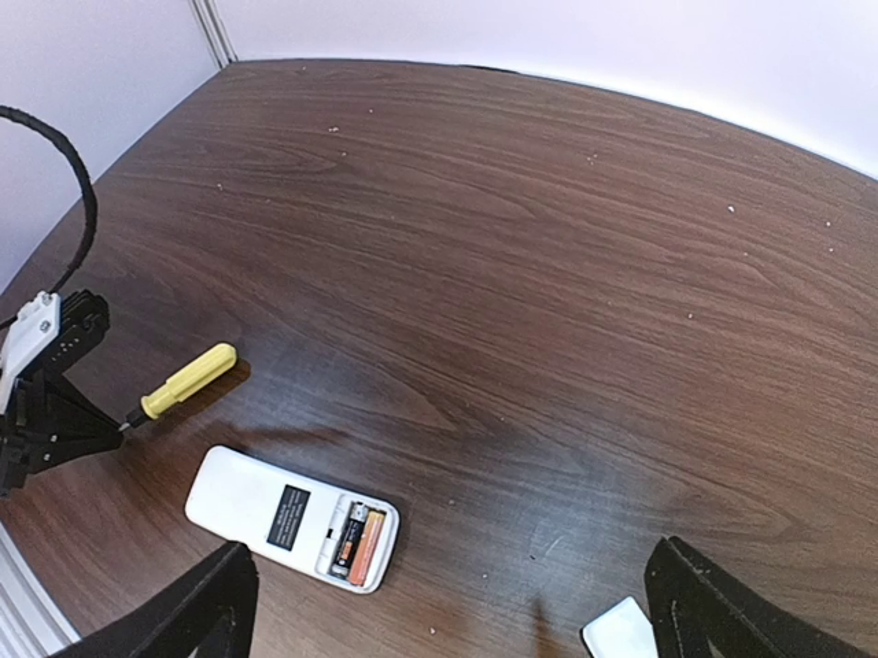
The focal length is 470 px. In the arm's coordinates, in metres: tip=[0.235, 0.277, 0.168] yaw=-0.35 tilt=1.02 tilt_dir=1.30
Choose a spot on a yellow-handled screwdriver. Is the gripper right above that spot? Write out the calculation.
Yellow-handled screwdriver: at (221, 357)
Spot straight below the gripper: (491, 593)
Offset right in the image ~ -0.182 m
Offset up in the image ~ 0.150 m
Image right, in the arm's axes = (cos(yaw), sin(yaw)) = (cos(-0.35), sin(-0.35)) = (0.939, -0.343)
Image up, in the arm's axes = (-sin(yaw), cos(yaw)) = (0.343, 0.939)
Move = offset right * image right + offset up * image up = -0.182 * (0.939, -0.343) + 0.150 * (0.343, 0.939) = (-0.119, 0.203) m
Target = tip + move = (0.235, 0.277) + (-0.119, 0.203) = (0.116, 0.480) m
Length of the move = sqrt((-0.119)**2 + 0.203**2) = 0.235 m
Lined up (within 0.02 m)? 0.235 >= 0.02, so no
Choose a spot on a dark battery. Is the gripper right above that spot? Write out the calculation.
Dark battery: at (351, 533)
Spot straight below the gripper: (491, 593)
Offset right in the image ~ -0.074 m
Offset up in the image ~ 0.031 m
Image right, in the arm's axes = (cos(yaw), sin(yaw)) = (cos(-0.35), sin(-0.35)) = (0.939, -0.343)
Image up, in the arm's axes = (-sin(yaw), cos(yaw)) = (0.343, 0.939)
Move = offset right * image right + offset up * image up = -0.074 * (0.939, -0.343) + 0.031 * (0.343, 0.939) = (-0.059, 0.054) m
Target = tip + move = (0.235, 0.277) + (-0.059, 0.054) = (0.176, 0.331) m
Length of the move = sqrt((-0.059)**2 + 0.054**2) = 0.080 m
Lined up (within 0.02 m)? 0.080 >= 0.02, so no
